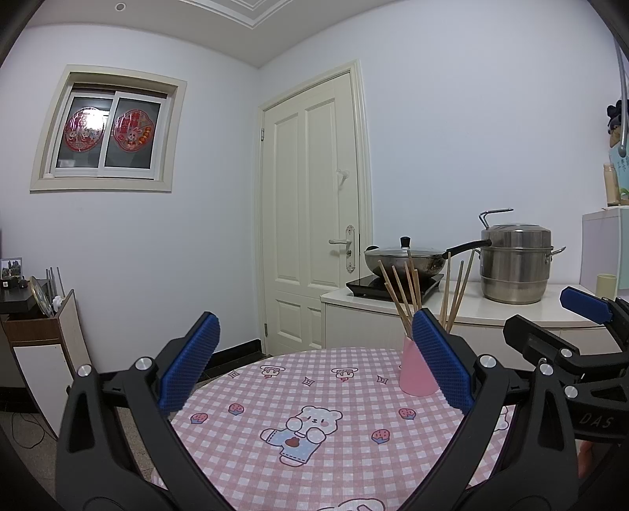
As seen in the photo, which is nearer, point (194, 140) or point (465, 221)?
point (465, 221)

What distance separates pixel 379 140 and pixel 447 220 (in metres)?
0.539

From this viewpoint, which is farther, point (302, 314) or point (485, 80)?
point (302, 314)

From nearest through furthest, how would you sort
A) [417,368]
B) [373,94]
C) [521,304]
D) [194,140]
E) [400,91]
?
[417,368] < [521,304] < [400,91] < [373,94] < [194,140]

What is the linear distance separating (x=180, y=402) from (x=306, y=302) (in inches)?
59.10

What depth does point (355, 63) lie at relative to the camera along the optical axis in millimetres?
1206

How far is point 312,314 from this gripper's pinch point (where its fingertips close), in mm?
1438

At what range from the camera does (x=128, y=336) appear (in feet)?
3.563

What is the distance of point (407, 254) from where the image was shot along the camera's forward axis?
2.449 feet

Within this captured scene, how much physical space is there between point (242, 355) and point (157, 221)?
46.61 inches

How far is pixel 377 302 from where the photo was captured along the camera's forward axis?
732mm

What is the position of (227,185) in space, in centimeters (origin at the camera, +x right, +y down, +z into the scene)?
(-65.3, -41.6, 166.3)

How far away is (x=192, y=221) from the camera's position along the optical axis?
4.820 ft

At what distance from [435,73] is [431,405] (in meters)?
1.370

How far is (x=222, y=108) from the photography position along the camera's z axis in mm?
1581

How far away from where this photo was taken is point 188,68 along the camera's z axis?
1.306m

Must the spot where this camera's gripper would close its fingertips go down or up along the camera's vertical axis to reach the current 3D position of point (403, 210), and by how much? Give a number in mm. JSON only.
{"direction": "up", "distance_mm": 188}

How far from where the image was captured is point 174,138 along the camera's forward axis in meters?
1.330

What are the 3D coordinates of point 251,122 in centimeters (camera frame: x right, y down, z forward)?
(-54.1, -99.7, 179.7)

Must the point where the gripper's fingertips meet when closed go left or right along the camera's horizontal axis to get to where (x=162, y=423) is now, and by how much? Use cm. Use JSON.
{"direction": "left", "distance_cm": 4.3}

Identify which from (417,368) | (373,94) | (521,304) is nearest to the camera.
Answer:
(417,368)

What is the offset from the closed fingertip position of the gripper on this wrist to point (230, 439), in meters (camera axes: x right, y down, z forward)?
(-0.121, 0.241, 0.110)

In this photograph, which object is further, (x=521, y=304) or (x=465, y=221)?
(x=465, y=221)

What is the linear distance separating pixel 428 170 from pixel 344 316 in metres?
0.763

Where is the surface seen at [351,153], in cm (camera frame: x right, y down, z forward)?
(19.0, -49.2, 127.5)

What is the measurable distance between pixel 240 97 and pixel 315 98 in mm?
722

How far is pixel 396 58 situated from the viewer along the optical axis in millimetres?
1047
